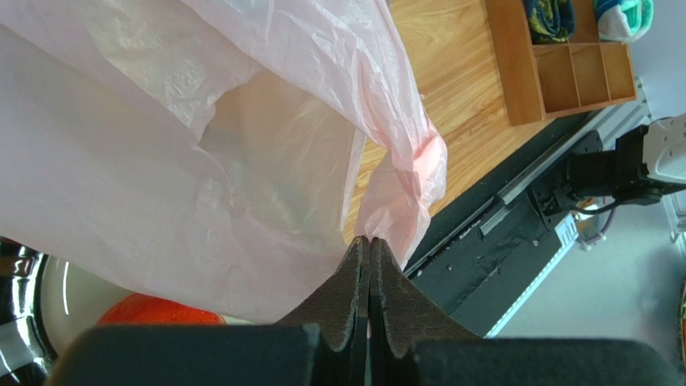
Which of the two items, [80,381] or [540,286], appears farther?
[540,286]

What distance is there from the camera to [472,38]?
0.508m

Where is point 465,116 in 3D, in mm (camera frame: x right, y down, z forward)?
(144, -90, 491)

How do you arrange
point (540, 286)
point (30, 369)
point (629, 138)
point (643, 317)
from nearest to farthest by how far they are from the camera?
point (30, 369) → point (629, 138) → point (540, 286) → point (643, 317)

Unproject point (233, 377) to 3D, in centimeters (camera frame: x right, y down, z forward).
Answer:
(-0.8, 1.4, 3.2)

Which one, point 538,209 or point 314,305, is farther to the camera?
point 538,209

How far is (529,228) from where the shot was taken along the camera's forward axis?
1.747 feet

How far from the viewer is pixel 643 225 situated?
0.698m

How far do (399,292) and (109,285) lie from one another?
261 millimetres

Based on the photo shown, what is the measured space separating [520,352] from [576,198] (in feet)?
2.057

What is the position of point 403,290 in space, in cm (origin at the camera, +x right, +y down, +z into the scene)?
(1.4, 2.2, 9.6)

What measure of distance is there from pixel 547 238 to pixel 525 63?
23.1 cm

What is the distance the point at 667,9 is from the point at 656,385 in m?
0.876

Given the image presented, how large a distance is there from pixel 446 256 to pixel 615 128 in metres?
0.441

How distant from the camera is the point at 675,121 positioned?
42.6 centimetres

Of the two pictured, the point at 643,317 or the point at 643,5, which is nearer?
the point at 643,5

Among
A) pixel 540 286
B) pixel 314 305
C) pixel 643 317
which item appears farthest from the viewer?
pixel 643 317

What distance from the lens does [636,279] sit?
671mm

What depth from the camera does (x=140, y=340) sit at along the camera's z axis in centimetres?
3.4

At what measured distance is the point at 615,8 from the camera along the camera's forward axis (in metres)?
0.533

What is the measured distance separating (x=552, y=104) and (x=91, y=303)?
1.835 ft

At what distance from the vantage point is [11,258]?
25.7 centimetres

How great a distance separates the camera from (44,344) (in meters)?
0.266
